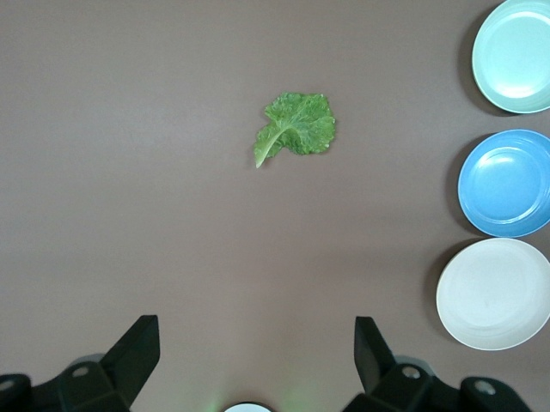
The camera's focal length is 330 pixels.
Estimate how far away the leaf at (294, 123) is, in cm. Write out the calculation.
Actual size ≈ 13.7 cm
Endpoints: (258, 133), (331, 115)
Size in the image = √((331 - 258)² + (133 - 115)²) = 75 px
Depth = focal length · actual size / size in the image = 330 · 13.7 / 75 = 60.3 cm
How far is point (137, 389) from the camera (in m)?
0.130
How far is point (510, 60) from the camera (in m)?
0.586
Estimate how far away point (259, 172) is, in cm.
63.0
